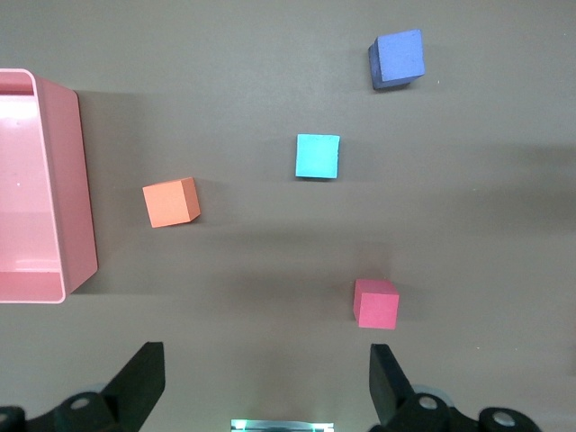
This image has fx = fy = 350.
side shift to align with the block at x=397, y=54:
right 6.0 in
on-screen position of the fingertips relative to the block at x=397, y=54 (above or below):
below
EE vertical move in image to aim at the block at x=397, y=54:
up
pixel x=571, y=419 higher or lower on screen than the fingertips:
lower
